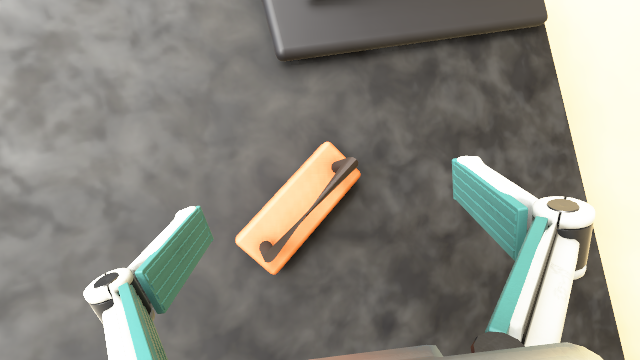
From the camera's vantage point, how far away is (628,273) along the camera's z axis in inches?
20.13

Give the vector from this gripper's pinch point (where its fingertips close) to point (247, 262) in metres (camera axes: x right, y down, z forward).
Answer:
(-0.071, 0.066, 0.107)

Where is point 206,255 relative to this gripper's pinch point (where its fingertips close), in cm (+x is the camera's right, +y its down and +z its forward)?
(-10.7, 5.7, 9.8)

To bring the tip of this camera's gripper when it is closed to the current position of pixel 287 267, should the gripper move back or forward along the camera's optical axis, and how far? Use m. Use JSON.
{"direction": "forward", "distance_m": 0.117}

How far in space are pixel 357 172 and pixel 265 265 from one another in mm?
123

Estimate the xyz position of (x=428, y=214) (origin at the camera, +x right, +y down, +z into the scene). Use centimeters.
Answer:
(12.3, 3.9, 33.4)

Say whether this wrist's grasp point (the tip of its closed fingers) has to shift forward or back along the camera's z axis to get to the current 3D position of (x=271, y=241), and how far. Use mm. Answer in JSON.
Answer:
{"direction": "forward", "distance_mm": 94}

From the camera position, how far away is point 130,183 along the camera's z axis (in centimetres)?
25.6

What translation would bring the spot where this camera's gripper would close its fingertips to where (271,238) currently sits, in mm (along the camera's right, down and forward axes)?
(-47, 41, 94)

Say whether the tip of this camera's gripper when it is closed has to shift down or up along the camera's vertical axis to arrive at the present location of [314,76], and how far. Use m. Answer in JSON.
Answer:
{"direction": "up", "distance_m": 0.120}

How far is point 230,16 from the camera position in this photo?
0.286 meters

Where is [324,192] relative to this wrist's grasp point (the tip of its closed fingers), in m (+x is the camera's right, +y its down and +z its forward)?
(0.001, -0.002, 0.068)

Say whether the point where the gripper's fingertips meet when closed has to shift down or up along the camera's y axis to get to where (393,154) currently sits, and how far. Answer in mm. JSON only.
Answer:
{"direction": "up", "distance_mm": 40}

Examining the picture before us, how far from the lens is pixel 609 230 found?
522 mm

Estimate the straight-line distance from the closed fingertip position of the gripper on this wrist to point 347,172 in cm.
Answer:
7.8

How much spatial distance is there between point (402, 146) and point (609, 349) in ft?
1.333

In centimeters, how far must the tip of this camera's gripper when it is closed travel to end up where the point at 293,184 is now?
10.6

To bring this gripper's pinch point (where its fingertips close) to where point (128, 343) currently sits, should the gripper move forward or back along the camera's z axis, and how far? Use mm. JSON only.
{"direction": "back", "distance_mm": 85}

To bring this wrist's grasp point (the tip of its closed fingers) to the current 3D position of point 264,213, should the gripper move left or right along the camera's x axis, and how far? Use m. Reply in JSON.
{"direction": "left", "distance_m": 0.053}

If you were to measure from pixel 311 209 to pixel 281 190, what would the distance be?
0.159 feet
